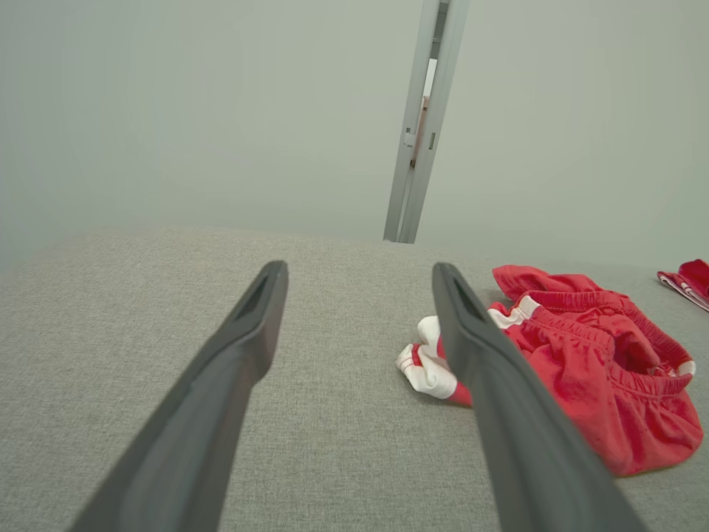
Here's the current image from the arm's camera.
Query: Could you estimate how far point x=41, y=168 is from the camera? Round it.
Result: The z-distance from the camera to point x=41, y=168 is 29 in.
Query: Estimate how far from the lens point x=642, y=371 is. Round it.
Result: The camera's distance to point x=642, y=371 comes out to 11 in.
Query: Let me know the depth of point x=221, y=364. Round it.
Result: Point x=221, y=364 has a depth from the camera of 3 in.
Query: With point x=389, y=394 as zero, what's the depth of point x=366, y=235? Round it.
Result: Measured from the camera, point x=366, y=235 sits behind point x=389, y=394 by 23 in.
